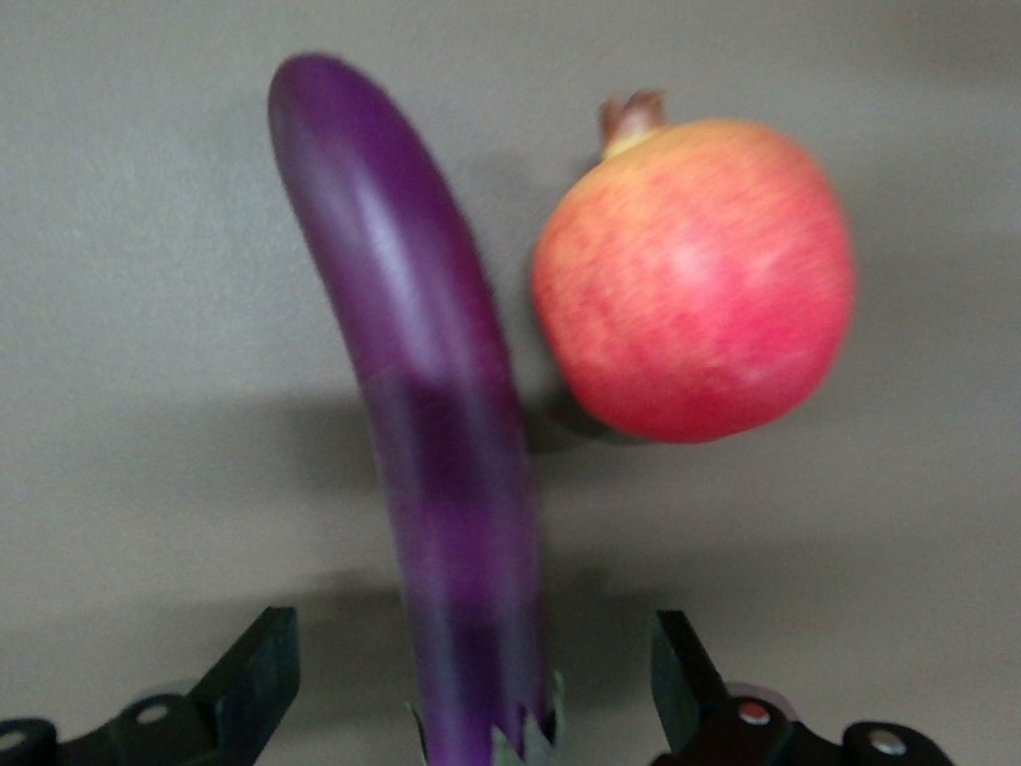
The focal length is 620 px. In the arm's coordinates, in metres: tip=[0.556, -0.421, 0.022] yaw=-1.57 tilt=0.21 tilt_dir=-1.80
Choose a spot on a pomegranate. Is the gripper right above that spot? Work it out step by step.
Pomegranate: pixel (696, 278)
Spot straight below the gripper: (476, 623)
Error right in the image ≈ 0.047 m
Error up in the image ≈ 0.089 m
Image right, in the arm's axes = (cos(yaw), sin(yaw)) = (cos(-1.57), sin(-1.57)) = (0.001, -1.000)
Image up, in the arm's axes = (-sin(yaw), cos(yaw)) = (1.000, 0.001)
Move = error right * image right + error up * image up = 0.047 * (0.001, -1.000) + 0.089 * (1.000, 0.001) = (0.089, -0.047) m
New position = tip + move = (0.556, -0.421) + (0.089, -0.047) = (0.645, -0.468) m
Distance to move = sqrt(0.089^2 + (-0.047)^2) = 0.101 m
Lined up (within 0.02 m)? 0.101 >= 0.02, so no
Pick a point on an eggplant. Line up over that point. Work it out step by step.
Eggplant: pixel (433, 399)
Spot straight below the gripper: (476, 623)
Error right in the image ≈ -0.009 m
Error up in the image ≈ 0.061 m
Image right, in the arm's axes = (cos(yaw), sin(yaw)) = (cos(-1.57), sin(-1.57)) = (0.001, -1.000)
Image up, in the arm's axes = (-sin(yaw), cos(yaw)) = (1.000, 0.001)
Move = error right * image right + error up * image up = -0.009 * (0.001, -1.000) + 0.061 * (1.000, 0.001) = (0.061, 0.009) m
New position = tip + move = (0.556, -0.421) + (0.061, 0.009) = (0.617, -0.412) m
Distance to move = sqrt(0.061^2 + 0.009^2) = 0.062 m
Lined up before moving (within 0.02 m)? 0.062 >= 0.02, so no
